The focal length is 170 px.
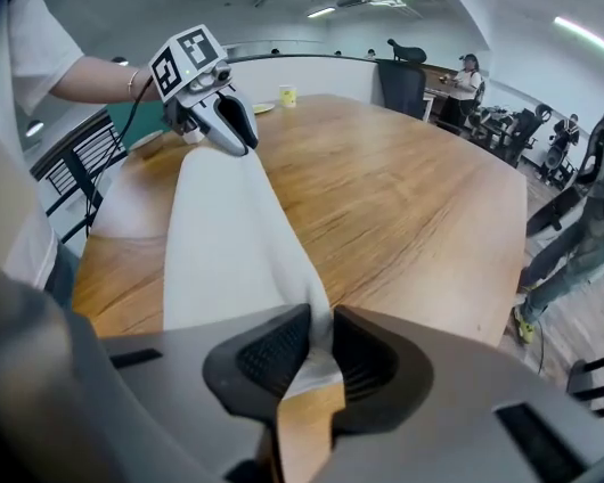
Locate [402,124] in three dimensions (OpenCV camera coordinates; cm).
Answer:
(30.7, -36.2, 40.2)

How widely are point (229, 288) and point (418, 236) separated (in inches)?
8.01

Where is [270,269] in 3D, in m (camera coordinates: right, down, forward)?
(-0.027, 0.024, 0.150)

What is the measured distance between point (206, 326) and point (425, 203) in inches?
11.44

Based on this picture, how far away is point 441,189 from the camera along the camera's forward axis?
0.696 feet

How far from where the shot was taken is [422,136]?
13.70 inches

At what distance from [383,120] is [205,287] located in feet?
2.018

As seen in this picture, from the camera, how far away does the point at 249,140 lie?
0.244 metres

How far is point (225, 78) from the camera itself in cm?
17.9

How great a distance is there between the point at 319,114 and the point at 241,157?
392mm

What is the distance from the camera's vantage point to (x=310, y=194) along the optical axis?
226mm

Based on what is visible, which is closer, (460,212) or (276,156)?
(460,212)

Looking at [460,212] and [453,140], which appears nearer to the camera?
[460,212]

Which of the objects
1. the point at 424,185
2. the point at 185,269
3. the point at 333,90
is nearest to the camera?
the point at 185,269

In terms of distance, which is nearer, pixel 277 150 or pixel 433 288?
pixel 433 288

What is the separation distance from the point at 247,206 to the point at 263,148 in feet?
0.704

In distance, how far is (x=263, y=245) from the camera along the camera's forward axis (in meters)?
0.158

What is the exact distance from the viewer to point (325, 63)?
2.049ft

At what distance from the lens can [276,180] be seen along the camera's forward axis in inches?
9.92

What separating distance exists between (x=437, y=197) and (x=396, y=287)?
0.168 meters

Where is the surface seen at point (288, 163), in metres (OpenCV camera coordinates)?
(-0.025, -0.135, 0.280)

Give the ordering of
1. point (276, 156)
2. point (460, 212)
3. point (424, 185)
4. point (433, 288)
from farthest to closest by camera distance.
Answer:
point (276, 156) > point (424, 185) > point (460, 212) > point (433, 288)

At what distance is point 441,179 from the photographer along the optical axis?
0.228 m
